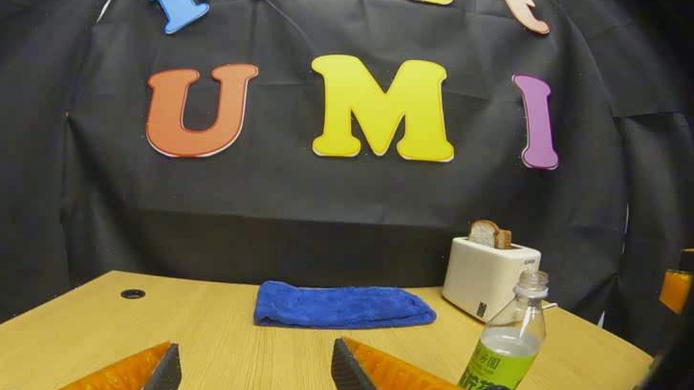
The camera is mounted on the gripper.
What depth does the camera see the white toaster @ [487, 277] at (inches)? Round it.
Around 20 inches.
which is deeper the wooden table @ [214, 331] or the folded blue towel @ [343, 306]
My answer is the folded blue towel.
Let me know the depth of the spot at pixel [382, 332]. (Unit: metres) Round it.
About 0.47 metres.
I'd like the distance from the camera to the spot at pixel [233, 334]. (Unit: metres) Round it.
Looks like 0.40 metres.
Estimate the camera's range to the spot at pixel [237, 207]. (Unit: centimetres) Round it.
About 66 centimetres from the camera.
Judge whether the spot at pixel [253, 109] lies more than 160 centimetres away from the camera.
No.
